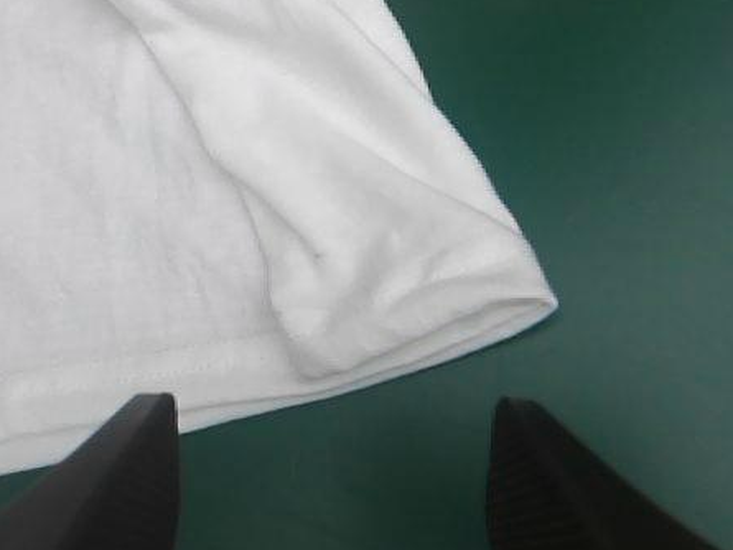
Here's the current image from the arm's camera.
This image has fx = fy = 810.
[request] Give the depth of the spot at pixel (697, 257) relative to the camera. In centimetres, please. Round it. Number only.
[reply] 20
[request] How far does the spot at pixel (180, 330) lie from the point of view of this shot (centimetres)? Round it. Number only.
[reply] 22
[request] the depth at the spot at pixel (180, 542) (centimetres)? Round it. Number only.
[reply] 21
